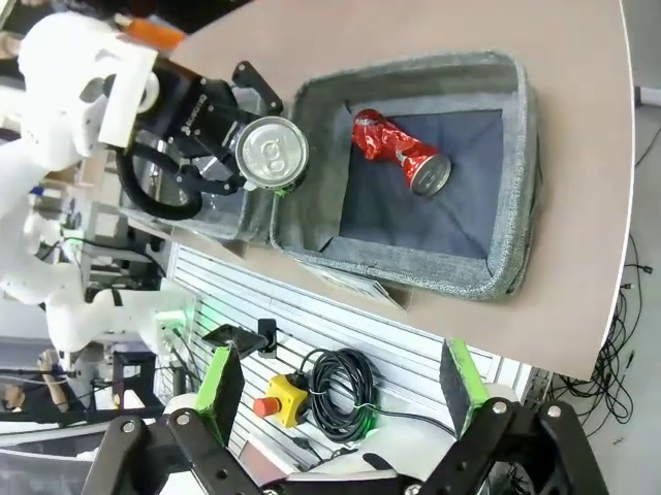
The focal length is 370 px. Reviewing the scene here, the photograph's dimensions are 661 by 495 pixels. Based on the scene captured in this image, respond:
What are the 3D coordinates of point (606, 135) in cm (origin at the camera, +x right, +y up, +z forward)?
(26.8, 11.6, 28.1)

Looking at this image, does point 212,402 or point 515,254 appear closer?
point 212,402

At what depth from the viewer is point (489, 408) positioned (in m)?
0.098

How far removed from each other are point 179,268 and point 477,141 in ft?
3.109

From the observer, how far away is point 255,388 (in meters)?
0.794

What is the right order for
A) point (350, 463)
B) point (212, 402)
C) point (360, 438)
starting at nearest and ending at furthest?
1. point (212, 402)
2. point (350, 463)
3. point (360, 438)

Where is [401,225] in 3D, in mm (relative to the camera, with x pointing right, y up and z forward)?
(81, 34, 426)

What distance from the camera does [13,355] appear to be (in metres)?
3.823

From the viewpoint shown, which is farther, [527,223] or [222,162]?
[222,162]

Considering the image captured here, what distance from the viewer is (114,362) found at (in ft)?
7.413

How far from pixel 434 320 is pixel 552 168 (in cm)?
20.2

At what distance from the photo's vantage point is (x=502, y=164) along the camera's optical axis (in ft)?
1.136

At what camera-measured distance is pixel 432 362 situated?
526 mm

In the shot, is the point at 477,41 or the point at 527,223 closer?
the point at 527,223

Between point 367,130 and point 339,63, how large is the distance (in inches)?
7.41

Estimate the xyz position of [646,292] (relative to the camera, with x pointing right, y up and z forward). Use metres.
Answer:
(0.959, -0.114, 0.849)

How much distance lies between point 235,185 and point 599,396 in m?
1.203

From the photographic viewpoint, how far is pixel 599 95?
11.22 inches

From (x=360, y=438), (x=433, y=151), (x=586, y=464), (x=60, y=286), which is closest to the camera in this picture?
(x=586, y=464)

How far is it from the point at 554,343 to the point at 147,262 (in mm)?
2521

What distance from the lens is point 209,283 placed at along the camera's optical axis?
3.125 feet

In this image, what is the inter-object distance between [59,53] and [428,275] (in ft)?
1.485

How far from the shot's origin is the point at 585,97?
0.296 meters
